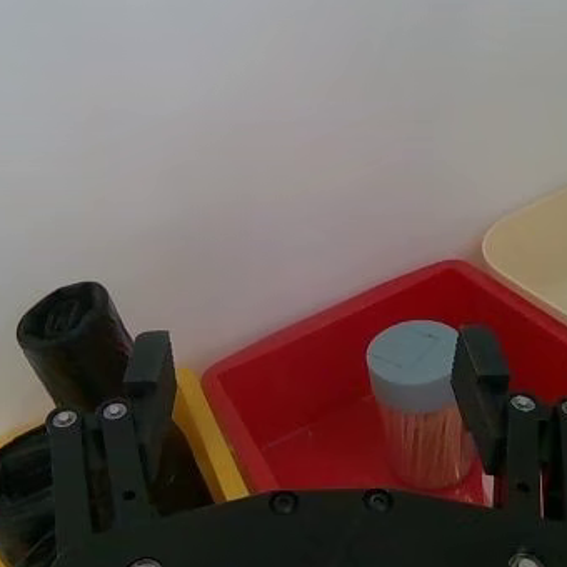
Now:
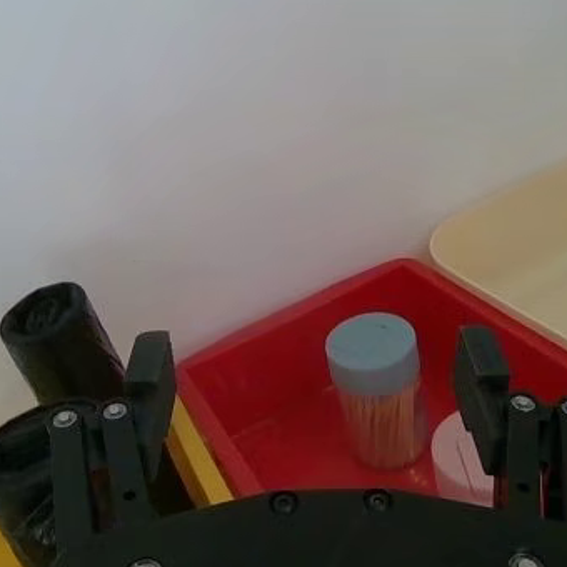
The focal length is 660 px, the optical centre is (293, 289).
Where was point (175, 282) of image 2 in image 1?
[208, 282]
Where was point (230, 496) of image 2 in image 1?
hidden
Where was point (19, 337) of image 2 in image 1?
[36, 341]
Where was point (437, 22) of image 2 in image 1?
[497, 5]
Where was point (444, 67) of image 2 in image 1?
[503, 55]
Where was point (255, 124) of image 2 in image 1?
[296, 114]
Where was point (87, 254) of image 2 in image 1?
[114, 251]
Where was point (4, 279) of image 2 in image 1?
[27, 276]
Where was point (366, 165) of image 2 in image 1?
[414, 161]
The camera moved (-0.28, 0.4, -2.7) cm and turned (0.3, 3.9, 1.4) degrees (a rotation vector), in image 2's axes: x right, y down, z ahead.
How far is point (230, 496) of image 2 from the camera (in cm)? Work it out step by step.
In image 1: hidden, so can't triangulate
Depth by eye ~ 31.3 cm
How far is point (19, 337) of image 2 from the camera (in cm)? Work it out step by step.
In image 1: (36, 341)
Lens distortion: small
Without the rotation = (36, 341) rotated by (-0.3, -3.9, -1.4) degrees = (-16, 353)
Disparity in x = -16 - 19 = -35 px
Pixels from centre = -16 - 293 = -309 px
Depth = (focal length * move right - pixels from centre * move ahead) / disparity = (660 * (-0.28) - (-309) * (-2.7)) / (-35) = (-184.8 - 834.3) / (-35) = -1019.1 / (-35) = 29.1 cm
